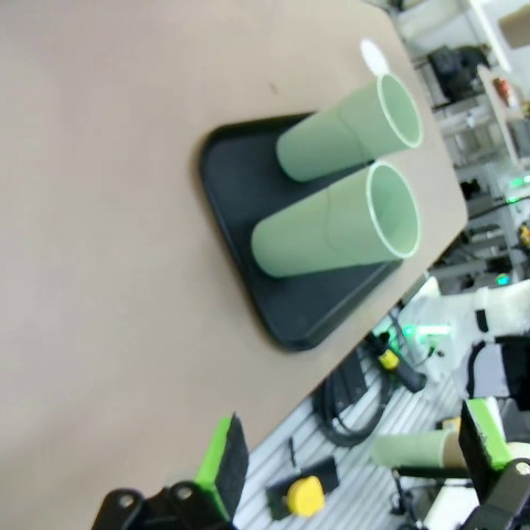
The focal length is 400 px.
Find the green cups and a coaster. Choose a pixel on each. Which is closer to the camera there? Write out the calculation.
Green cups: at (336, 221), depth ≈ 33.5 cm
Coaster: at (374, 49), depth ≈ 76.2 cm
Comparison: 33.5 < 76.2
Closer to the camera: green cups
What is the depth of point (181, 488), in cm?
9.2
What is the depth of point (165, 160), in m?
0.355
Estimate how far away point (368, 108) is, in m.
0.374
